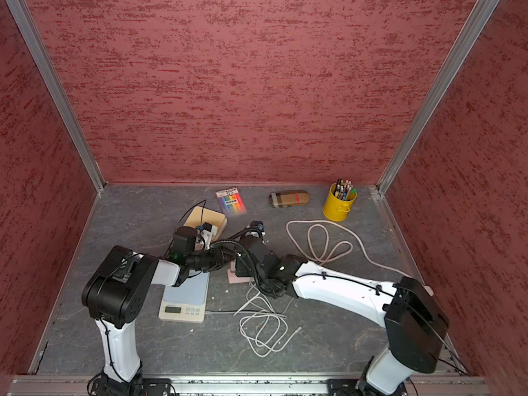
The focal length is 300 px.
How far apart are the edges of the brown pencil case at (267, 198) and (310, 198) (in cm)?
17.2
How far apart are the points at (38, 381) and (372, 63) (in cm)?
129.8
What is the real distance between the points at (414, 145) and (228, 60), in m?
0.736
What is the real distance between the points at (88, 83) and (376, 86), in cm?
91.3
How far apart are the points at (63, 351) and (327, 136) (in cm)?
109.1
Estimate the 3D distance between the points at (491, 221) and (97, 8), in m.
1.161
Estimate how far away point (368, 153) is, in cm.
114.2
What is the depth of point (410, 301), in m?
0.508
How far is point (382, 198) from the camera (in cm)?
126.5
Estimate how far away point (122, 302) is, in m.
0.508
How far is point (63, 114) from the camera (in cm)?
98.9
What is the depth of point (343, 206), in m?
1.048
